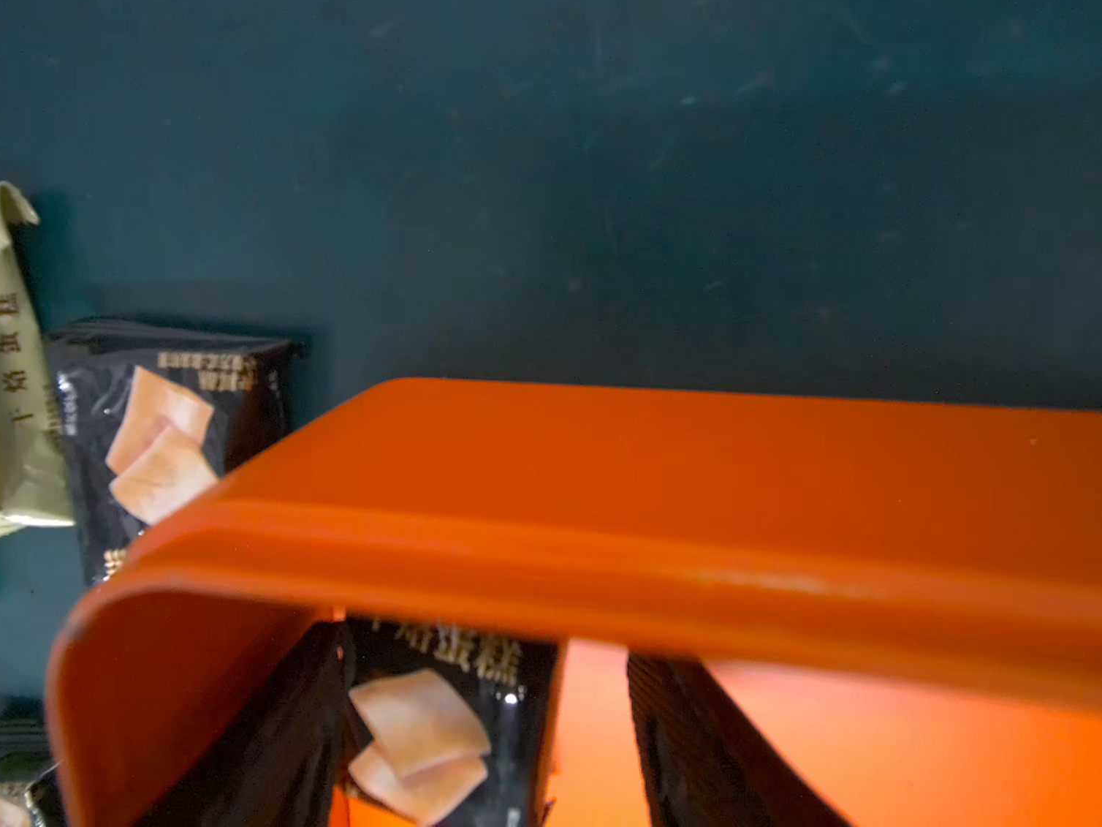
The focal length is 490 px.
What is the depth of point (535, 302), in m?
0.09
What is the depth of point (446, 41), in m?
0.08
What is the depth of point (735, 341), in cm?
8.3
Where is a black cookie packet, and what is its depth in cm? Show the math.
Pixel: (169, 398)
Opposite edges: (66, 456), (288, 418)
Span in the image = sqrt((288 - 66)^2 + (456 - 418)^2) = 225 px
Physical span: about 4.6 cm
Distance from the camera = focal length * physical span / span in the image = 490 * 4.6 / 225 = 10.0 cm
